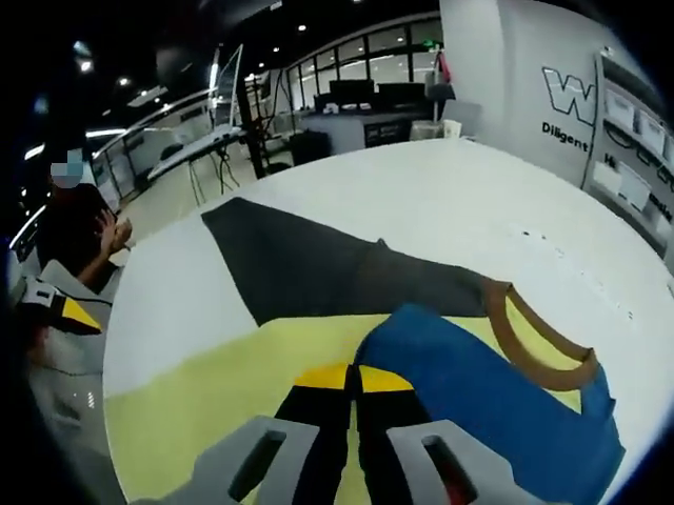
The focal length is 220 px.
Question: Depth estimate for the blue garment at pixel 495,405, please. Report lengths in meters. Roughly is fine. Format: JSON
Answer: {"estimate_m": 0.10}

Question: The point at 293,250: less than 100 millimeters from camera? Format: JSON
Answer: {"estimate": false}

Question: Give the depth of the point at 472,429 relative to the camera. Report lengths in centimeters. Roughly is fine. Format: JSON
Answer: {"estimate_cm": 9}

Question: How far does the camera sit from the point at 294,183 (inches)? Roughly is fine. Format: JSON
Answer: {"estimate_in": 16}

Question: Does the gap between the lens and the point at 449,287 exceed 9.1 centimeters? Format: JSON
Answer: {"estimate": true}

